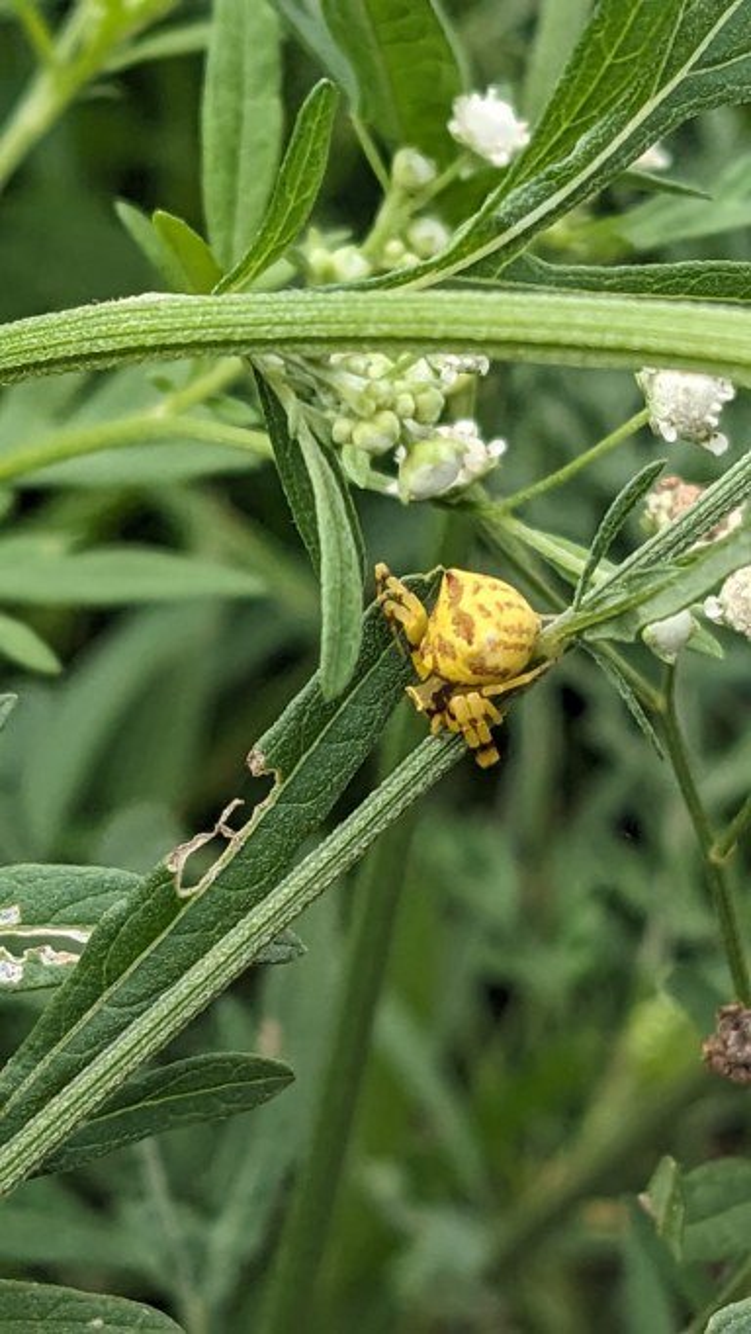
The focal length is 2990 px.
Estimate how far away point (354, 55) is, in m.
0.182
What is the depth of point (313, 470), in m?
0.154
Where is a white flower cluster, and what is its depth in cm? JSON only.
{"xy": [403, 421], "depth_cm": 16.1}
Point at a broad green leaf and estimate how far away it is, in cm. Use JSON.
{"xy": [335, 568], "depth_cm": 15.1}
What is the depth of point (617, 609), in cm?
15.2
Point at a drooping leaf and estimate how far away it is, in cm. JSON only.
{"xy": [175, 1102], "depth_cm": 16.5}
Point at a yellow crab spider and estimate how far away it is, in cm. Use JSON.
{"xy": [464, 650], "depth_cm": 15.7}
